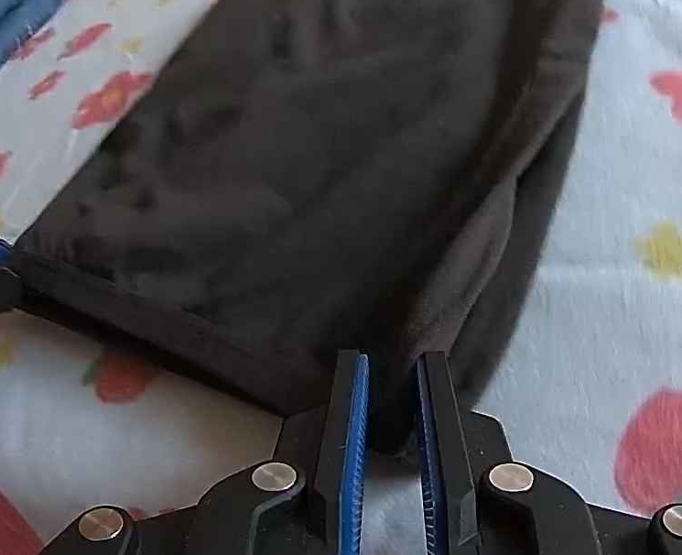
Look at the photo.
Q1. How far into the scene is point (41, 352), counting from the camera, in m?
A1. 0.201 meters

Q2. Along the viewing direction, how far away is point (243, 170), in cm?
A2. 20.8 centimeters

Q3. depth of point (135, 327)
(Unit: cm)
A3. 17.3 centimeters

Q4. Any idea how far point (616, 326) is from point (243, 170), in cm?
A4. 13.6 centimeters

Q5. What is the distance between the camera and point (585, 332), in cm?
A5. 14.1 centimeters

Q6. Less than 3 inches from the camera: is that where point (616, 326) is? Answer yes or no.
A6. no

